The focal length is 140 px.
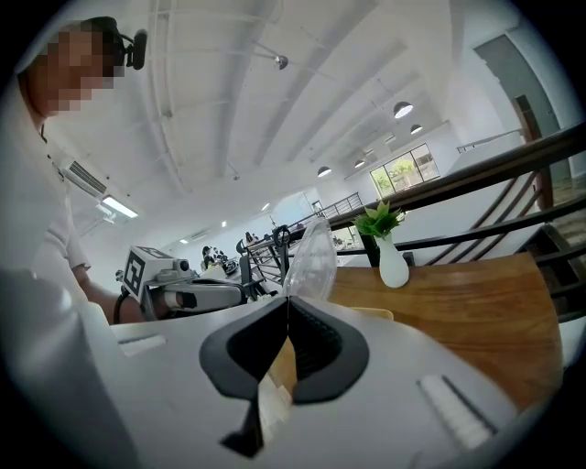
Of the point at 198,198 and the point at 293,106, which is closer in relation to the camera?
the point at 293,106

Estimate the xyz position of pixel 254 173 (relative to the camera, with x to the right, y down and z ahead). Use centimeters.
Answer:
(-135.1, -204.8, 475.8)

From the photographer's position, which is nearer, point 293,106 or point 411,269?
point 411,269

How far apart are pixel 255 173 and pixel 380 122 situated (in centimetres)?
519.3

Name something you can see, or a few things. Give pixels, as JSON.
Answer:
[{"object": "lid", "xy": [311, 256]}]

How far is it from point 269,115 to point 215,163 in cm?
206.5

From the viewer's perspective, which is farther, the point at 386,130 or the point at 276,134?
the point at 386,130

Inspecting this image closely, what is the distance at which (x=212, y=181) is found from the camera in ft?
13.771

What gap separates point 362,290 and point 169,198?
17.670 feet

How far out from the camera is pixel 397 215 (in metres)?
0.388

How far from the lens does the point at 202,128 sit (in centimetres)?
227.2

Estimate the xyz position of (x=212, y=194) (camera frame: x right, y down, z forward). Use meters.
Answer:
(-2.617, -1.177, 4.211)

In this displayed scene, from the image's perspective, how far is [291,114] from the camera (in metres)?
3.112

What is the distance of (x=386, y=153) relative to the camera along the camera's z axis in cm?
478.1

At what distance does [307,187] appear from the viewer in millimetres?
5539

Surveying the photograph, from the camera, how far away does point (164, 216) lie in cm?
351.8

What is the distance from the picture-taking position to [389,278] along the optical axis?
0.424 m

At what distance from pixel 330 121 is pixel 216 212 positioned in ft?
15.673
